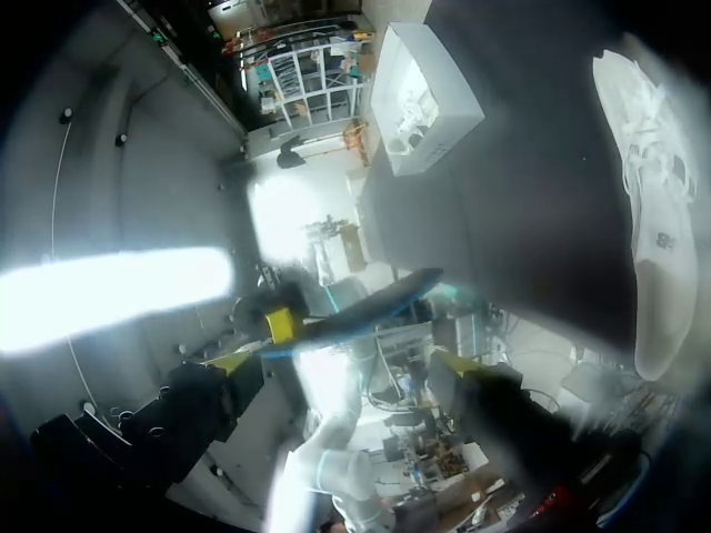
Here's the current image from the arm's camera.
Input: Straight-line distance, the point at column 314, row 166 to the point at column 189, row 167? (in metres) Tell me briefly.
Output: About 2.55 meters apart.
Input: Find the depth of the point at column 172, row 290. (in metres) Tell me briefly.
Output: Roughly 2.57 meters.
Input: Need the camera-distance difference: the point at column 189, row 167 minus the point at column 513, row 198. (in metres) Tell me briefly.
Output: Something like 2.56 meters.
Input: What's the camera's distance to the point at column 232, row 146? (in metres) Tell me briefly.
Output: Roughly 4.24 meters from the viewpoint.
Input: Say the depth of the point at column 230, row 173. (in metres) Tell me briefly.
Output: Roughly 4.50 meters.
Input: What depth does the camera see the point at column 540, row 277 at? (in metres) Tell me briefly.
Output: About 0.30 meters.
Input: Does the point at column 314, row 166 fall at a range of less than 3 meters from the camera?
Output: no
